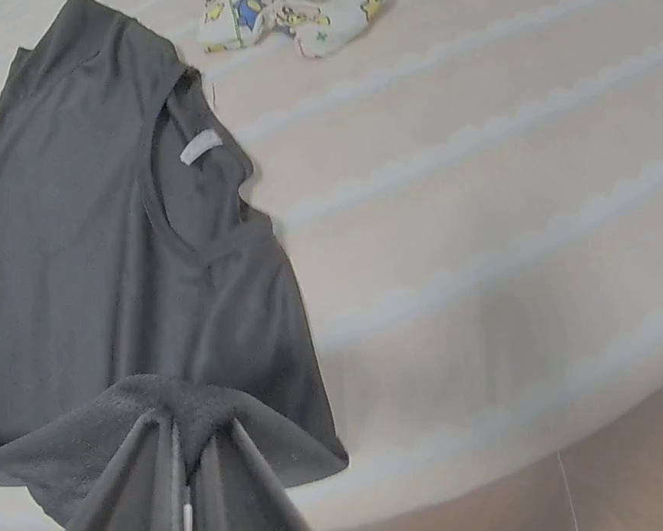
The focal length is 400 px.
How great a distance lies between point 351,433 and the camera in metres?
0.217

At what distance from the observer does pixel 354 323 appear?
234mm

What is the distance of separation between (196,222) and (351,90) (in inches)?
5.93

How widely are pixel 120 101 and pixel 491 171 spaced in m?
0.297

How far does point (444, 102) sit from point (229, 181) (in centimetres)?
16.2

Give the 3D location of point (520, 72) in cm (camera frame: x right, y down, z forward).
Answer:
(15.0, -13.4, 28.4)

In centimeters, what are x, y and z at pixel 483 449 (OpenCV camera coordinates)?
(8.6, 9.7, 21.7)

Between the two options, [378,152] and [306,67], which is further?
[306,67]

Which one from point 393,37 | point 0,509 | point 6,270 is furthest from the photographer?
point 393,37

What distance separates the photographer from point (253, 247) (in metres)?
0.236

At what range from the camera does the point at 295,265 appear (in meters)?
0.247

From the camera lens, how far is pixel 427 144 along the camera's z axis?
0.268m

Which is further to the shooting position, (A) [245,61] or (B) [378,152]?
(A) [245,61]

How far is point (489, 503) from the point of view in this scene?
20.6 cm

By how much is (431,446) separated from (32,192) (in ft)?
1.145

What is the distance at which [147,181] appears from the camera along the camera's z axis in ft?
0.867

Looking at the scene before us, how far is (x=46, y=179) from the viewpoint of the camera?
0.274m

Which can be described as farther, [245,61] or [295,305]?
[245,61]

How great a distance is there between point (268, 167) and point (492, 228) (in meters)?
0.148

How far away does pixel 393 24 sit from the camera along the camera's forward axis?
12.07 inches

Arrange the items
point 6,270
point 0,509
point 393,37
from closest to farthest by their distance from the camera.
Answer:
point 0,509 < point 6,270 < point 393,37

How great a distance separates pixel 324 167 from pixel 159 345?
15.6 centimetres

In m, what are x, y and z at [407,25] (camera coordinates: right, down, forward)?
(0.074, -0.190, 0.305)
